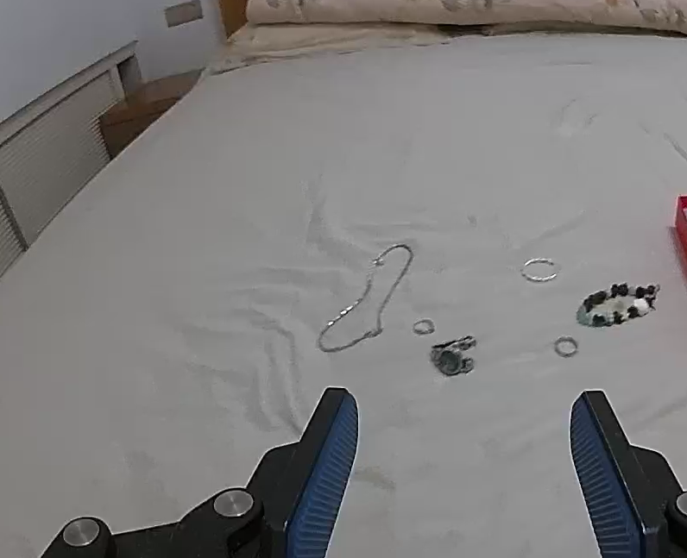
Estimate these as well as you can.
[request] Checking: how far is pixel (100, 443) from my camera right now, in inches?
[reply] 17.8 inches
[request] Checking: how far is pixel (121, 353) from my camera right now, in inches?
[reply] 21.8 inches
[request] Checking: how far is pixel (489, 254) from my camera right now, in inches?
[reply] 21.8 inches
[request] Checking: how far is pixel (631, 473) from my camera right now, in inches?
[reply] 3.0 inches
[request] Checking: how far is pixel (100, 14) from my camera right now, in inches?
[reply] 68.0 inches
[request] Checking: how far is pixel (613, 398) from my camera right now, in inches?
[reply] 14.6 inches
